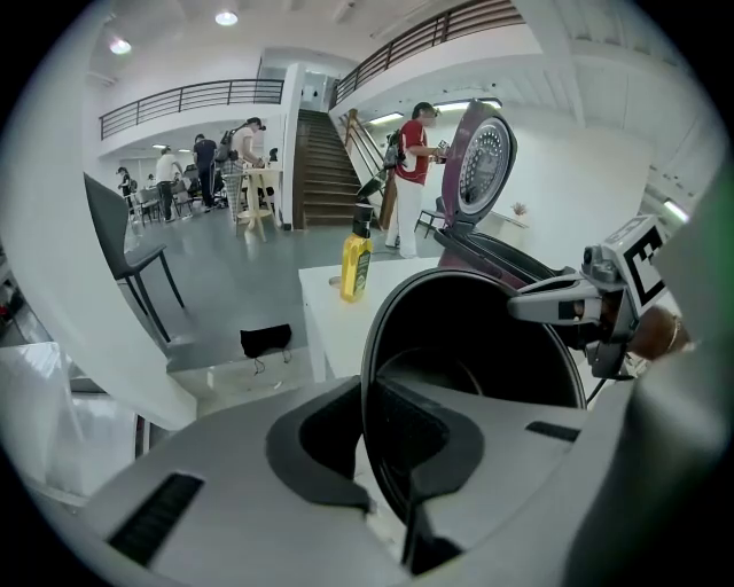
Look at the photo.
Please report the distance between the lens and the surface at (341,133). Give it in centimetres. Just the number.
317.3

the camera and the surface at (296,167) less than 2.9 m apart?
Yes.

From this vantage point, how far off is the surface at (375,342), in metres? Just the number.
0.110

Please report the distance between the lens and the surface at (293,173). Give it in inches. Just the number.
66.3

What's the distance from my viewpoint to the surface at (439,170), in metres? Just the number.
2.625

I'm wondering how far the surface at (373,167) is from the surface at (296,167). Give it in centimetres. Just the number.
153.8

